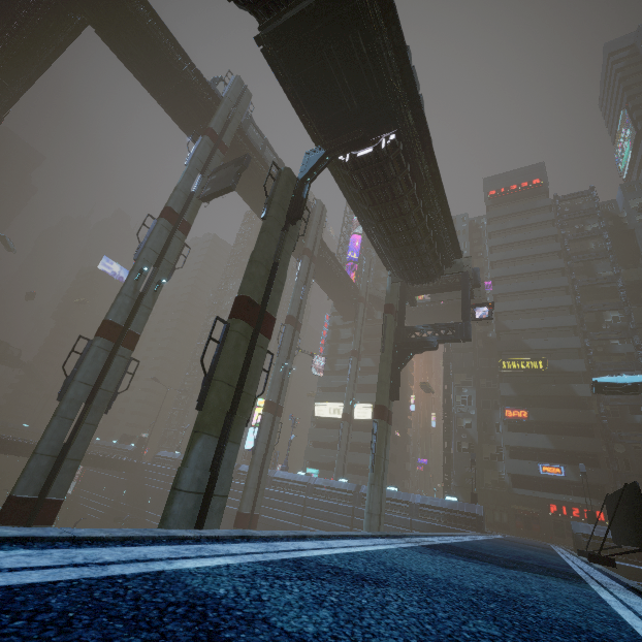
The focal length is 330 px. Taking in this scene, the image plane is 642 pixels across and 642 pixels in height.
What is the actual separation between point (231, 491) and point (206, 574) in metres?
46.4

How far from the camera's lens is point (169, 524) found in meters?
9.93

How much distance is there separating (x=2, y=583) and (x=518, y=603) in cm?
405

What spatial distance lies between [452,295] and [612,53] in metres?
70.7

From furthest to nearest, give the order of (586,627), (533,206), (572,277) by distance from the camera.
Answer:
(533,206) → (572,277) → (586,627)

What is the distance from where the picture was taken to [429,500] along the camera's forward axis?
32.3 metres

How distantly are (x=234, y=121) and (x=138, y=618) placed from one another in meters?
34.7

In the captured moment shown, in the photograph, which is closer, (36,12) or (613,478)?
(36,12)

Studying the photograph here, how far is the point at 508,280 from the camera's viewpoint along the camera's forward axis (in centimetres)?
4854

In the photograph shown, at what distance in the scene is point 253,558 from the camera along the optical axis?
2902mm

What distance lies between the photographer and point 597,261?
152 feet

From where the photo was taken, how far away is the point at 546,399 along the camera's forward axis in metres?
39.2

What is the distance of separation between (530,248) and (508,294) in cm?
818

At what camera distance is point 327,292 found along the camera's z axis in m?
53.7

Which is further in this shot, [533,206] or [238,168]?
[533,206]

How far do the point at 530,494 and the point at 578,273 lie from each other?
31.2 metres

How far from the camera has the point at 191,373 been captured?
7882 centimetres

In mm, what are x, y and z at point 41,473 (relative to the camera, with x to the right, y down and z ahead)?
(-13166, 7153, 15608)

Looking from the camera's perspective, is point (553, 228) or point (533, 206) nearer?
point (553, 228)

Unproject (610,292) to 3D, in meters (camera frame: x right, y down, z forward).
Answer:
(39.44, -3.93, 45.03)

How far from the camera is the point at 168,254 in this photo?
22.5m

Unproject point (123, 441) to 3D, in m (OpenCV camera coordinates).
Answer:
(-37.50, 22.71, 62.74)

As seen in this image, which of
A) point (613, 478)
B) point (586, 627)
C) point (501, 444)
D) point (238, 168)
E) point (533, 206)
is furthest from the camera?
point (533, 206)
